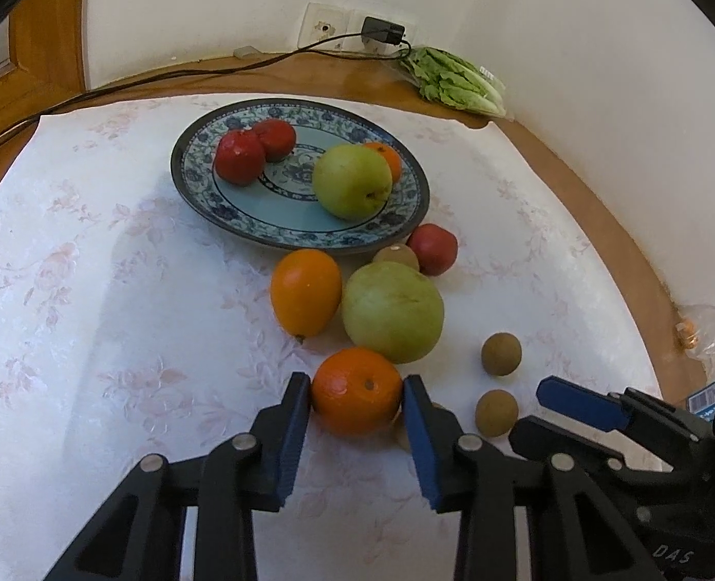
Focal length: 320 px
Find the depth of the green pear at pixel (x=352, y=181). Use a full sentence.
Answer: The green pear at pixel (x=352, y=181) sits 6.1 in from the camera.
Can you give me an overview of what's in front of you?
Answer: I'm looking at a table covered with a pale floral cloth, with several round fruits or vegetables in red, orange, green and brown on it. Some of them sit on a decorated plate, and others are on the cloth near my gripper. Towards the back there is a leafy green vegetable, and a black cable runs along to the wall.
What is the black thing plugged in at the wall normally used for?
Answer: Supplying electrical power
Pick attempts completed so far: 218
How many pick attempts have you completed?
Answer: I have completed 218 pick attempts so far.
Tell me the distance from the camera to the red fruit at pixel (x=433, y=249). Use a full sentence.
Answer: The red fruit at pixel (x=433, y=249) sits 6.7 in from the camera.
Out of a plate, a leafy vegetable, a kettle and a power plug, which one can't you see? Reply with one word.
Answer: Kettle
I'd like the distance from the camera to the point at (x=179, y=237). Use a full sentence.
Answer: From the viewpoint of this photo, the point at (x=179, y=237) is 5.9 in away.
